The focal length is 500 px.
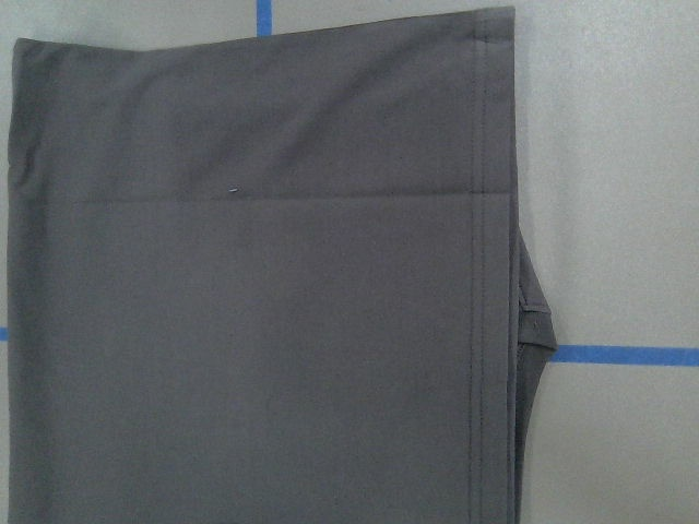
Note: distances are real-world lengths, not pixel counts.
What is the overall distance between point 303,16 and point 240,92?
0.195ft

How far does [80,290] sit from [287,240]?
0.493ft

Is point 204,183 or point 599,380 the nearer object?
point 599,380

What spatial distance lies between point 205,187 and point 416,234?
0.450 ft

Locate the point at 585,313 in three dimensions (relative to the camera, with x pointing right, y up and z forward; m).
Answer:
(0.128, -0.029, 0.276)

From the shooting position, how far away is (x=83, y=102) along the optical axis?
33.9 cm

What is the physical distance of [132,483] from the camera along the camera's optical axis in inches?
13.14

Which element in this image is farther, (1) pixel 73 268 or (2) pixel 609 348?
(1) pixel 73 268

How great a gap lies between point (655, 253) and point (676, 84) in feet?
0.297

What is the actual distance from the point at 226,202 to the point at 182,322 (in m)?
0.082

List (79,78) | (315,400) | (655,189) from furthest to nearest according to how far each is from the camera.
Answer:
(79,78) → (315,400) → (655,189)

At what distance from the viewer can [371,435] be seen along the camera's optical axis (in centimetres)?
29.8

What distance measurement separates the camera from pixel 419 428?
0.292 meters

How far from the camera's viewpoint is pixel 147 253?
0.330 metres

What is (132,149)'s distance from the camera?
33.2 cm

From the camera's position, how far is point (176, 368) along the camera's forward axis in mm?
326

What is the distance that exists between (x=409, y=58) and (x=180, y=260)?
0.617ft

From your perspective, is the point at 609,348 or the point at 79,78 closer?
the point at 609,348

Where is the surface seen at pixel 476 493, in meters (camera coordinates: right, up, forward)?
(0.071, -0.132, 0.285)

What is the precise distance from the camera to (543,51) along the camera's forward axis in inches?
11.04

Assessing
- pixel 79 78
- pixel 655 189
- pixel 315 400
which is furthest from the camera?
pixel 79 78

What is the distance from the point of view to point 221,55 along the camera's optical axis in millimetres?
320

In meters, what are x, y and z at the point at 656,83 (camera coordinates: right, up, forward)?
(0.163, 0.095, 0.269)
